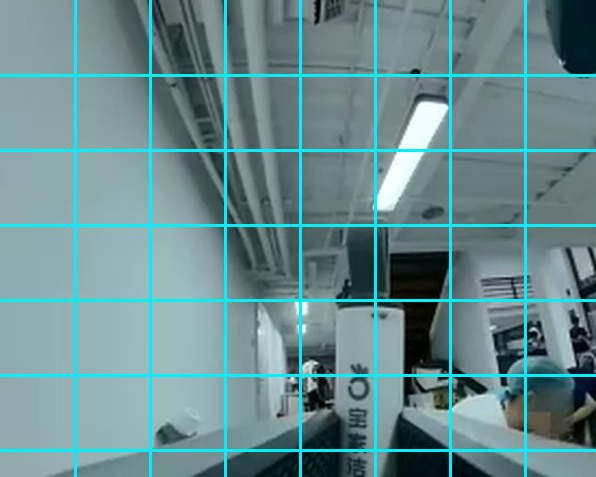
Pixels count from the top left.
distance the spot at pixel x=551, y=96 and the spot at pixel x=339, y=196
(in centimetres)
201 cm
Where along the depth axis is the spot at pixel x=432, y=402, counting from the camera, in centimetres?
322 cm
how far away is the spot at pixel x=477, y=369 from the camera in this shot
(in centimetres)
330 cm
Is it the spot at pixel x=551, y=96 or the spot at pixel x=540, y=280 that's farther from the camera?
the spot at pixel x=540, y=280
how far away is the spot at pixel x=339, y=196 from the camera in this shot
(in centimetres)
313 cm
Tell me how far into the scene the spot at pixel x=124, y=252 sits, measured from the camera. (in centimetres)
130 cm
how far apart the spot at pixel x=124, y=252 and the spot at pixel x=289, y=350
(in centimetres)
367 cm
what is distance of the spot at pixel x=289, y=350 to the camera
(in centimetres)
459 cm
